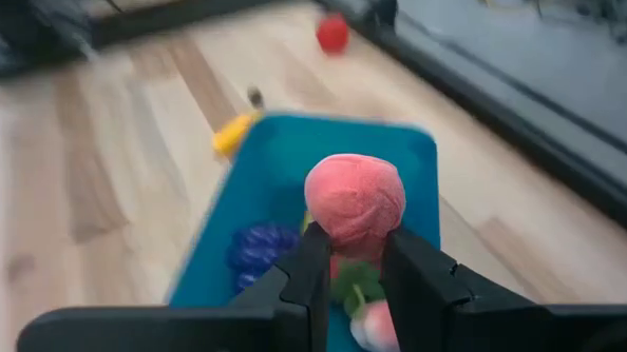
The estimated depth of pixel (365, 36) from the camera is 17 inches.
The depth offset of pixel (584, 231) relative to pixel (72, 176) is -2 inches.
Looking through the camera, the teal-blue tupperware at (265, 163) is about 10 inches away.
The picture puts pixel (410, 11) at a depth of 94 inches.
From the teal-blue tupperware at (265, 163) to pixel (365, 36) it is 11 inches.
